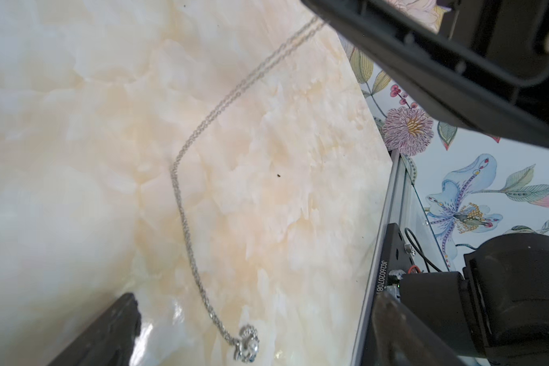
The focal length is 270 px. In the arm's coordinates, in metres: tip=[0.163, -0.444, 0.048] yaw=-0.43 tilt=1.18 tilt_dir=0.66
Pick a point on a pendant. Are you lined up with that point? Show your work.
Pendant: at (246, 343)
Spot straight below the gripper: (192, 309)
Gap right in the image ≈ 0.034 m
Gap up in the image ≈ -0.013 m
Image right, in the arm's axes = (cos(yaw), sin(yaw)) = (cos(-0.43), sin(-0.43)) = (0.909, -0.417)
Image up, in the arm's axes = (-sin(yaw), cos(yaw)) = (0.417, 0.909)
Move = gap right × image right + gap up × image up = 0.034 × (0.909, -0.417) + (-0.013) × (0.417, 0.909) = (0.025, -0.026) m
Goal = tip + move = (0.163, -0.444) + (0.025, -0.026) = (0.188, -0.470) m
Length of the move = √(0.025² + (-0.026)²) = 0.036 m
Lined up (within 0.02 m)? 0.036 ≥ 0.02, so no
